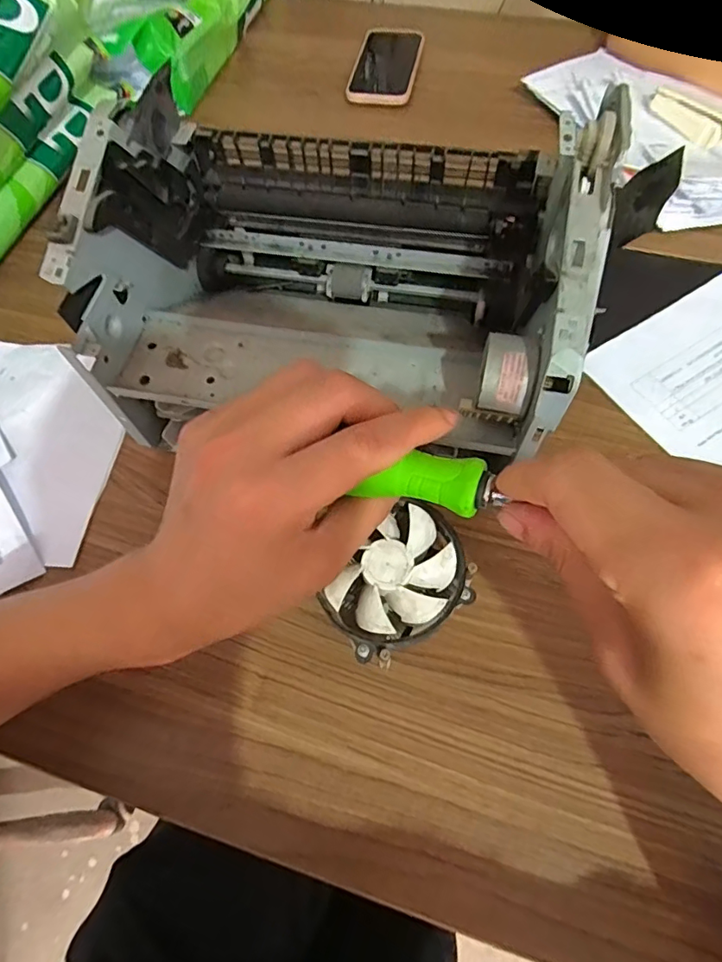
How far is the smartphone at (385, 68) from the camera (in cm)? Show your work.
Edges: (348, 102), (423, 35)
True size across the line of sight ≈ 12.7 cm
Size in the image = √((423 − 348)² + (102 − 35)²) = 101 px
Focal length ≈ 520 px
Distance from the camera = focal length × true size / size in the image = 520 × 12.7 / 101 = 65.4 cm
